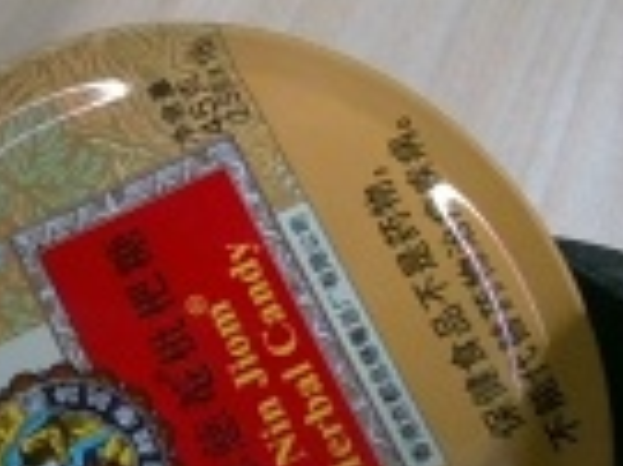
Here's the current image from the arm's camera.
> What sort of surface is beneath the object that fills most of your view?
a pale, wood-like surface
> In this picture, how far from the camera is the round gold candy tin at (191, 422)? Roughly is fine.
3 in
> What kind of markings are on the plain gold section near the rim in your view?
black Chinese characters
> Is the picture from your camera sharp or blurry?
blurry and low-resolution
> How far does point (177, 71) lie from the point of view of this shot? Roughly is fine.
3 in
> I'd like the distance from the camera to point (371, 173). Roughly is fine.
3 in
